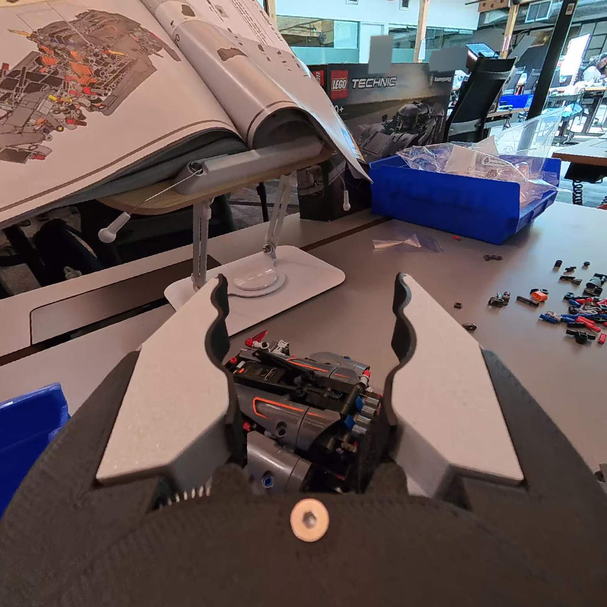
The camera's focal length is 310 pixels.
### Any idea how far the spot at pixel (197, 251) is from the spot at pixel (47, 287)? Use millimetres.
295mm

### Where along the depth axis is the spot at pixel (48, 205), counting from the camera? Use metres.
0.192m

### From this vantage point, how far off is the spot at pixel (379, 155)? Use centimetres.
65.1cm

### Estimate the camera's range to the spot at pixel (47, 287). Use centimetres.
48.0cm

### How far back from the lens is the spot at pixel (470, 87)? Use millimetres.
1947mm

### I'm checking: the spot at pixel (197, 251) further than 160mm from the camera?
yes

